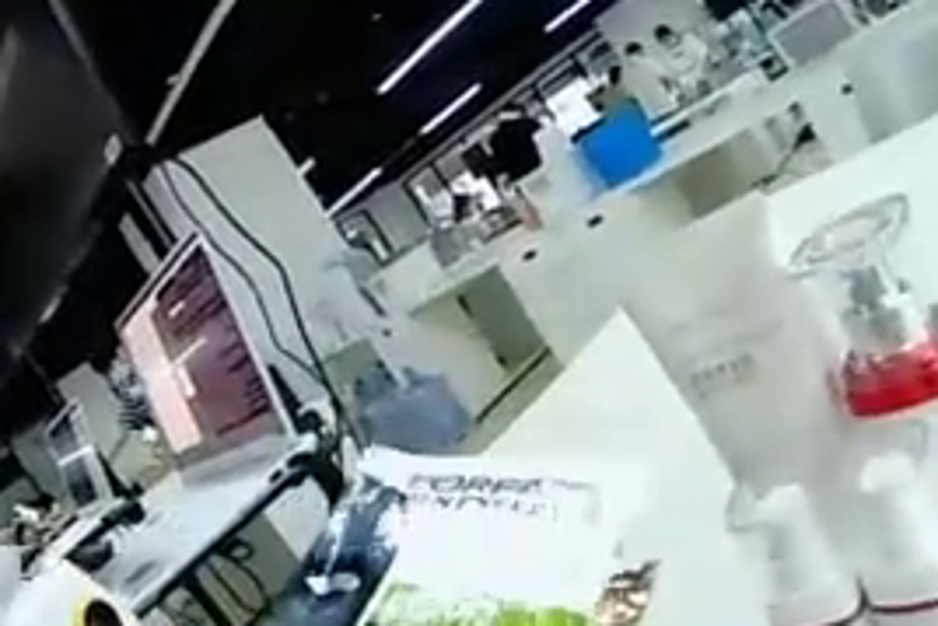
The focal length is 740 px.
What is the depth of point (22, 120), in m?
0.636
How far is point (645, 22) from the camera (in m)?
5.049
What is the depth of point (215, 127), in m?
4.880
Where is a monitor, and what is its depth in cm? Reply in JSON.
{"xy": [183, 333], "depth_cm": 80.0}
